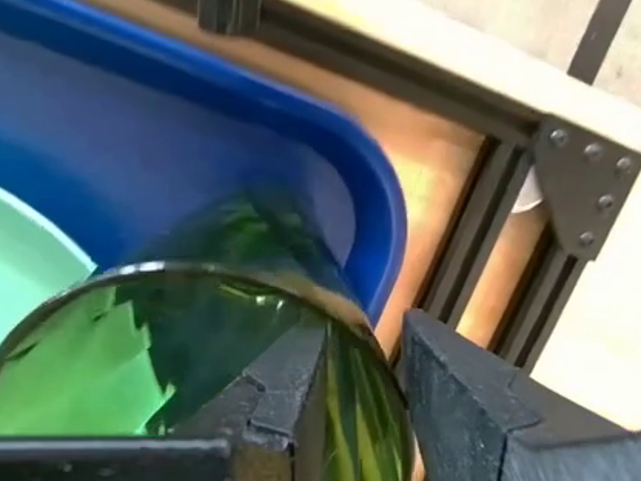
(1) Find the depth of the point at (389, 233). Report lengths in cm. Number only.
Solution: 24.8
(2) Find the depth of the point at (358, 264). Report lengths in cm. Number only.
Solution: 26.3
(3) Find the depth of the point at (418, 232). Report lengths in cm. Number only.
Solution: 27.1
